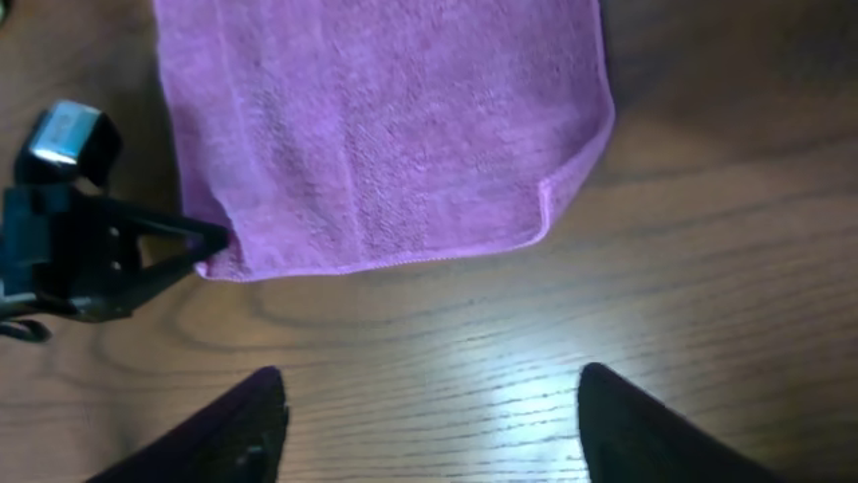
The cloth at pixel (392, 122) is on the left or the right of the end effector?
Left
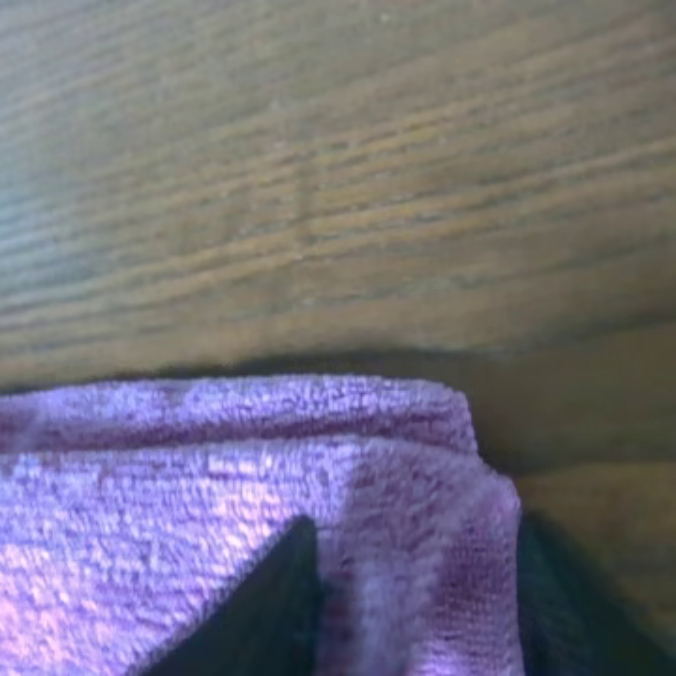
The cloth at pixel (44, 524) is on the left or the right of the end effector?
Left
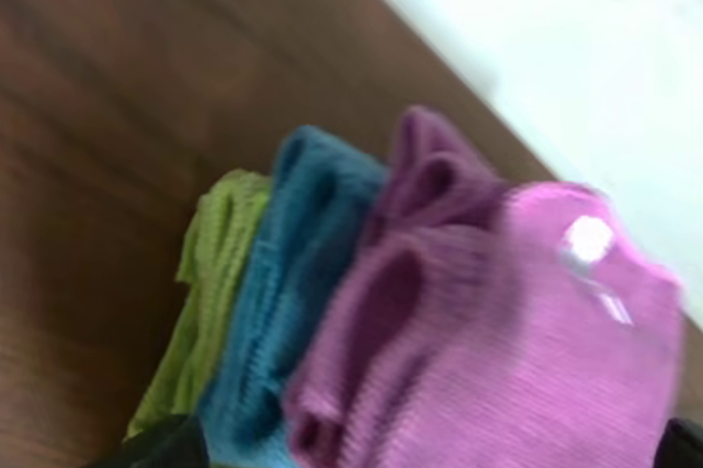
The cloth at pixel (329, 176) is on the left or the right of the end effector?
Left
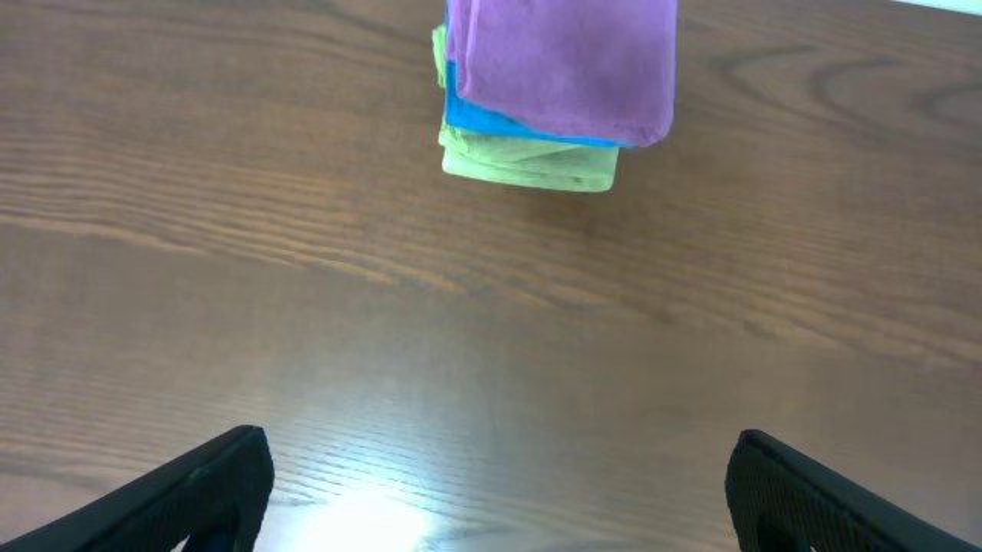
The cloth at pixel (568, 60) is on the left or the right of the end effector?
Right
